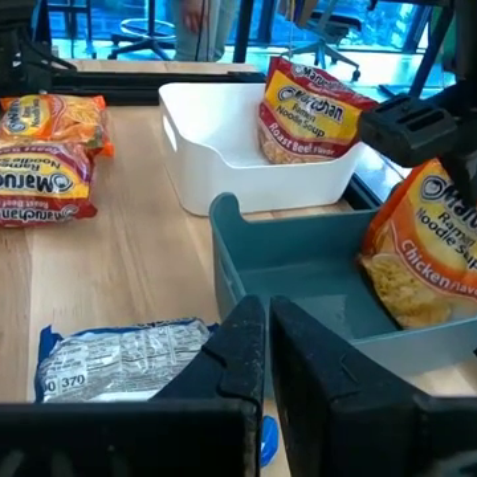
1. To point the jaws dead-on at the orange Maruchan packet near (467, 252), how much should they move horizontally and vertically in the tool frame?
Right 15.2 cm, down 5.6 cm
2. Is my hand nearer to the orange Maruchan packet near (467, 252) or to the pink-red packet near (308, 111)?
The orange Maruchan packet
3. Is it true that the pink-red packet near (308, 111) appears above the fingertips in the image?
Yes
